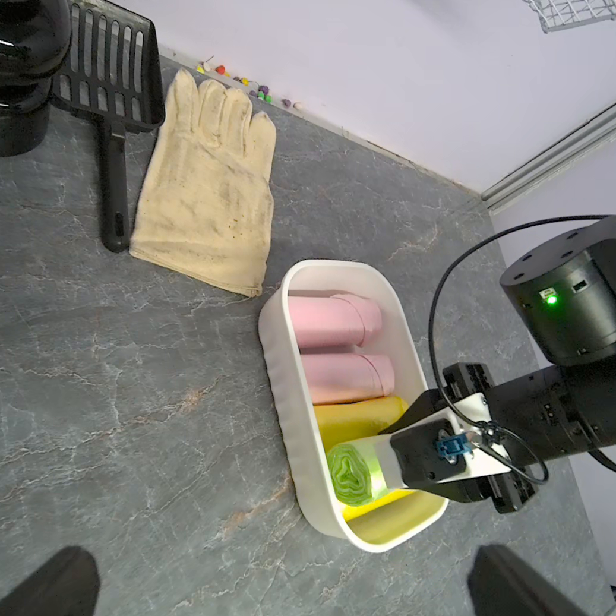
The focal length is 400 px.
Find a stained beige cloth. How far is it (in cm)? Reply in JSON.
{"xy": [202, 230], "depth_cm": 39.4}
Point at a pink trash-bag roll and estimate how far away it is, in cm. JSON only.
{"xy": [344, 376], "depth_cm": 38.7}
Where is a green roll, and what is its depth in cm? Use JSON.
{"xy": [352, 460], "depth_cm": 31.5}
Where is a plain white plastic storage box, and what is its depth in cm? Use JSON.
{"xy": [384, 527], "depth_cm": 35.4}
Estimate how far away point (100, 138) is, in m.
0.36
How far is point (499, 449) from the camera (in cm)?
26.1
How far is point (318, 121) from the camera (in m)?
0.60
